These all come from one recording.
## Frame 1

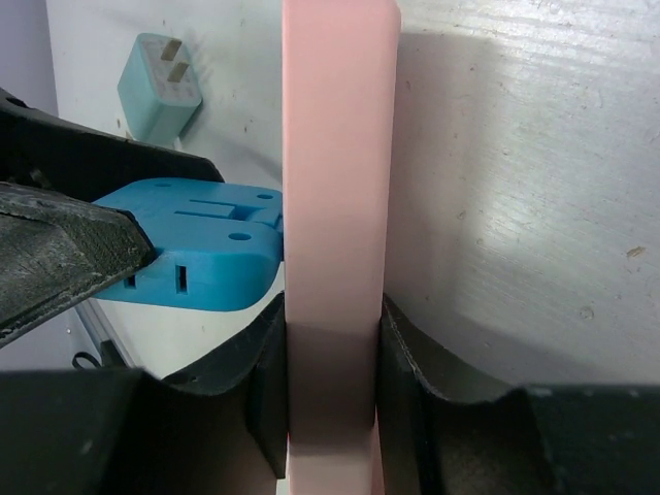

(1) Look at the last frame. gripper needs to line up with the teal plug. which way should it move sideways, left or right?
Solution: Left.
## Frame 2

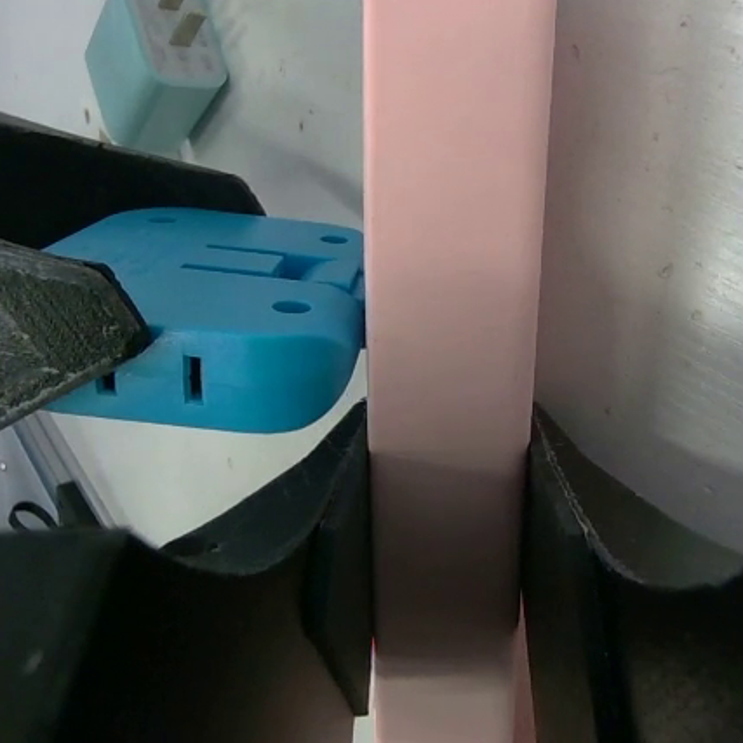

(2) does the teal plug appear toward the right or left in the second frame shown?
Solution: Left.
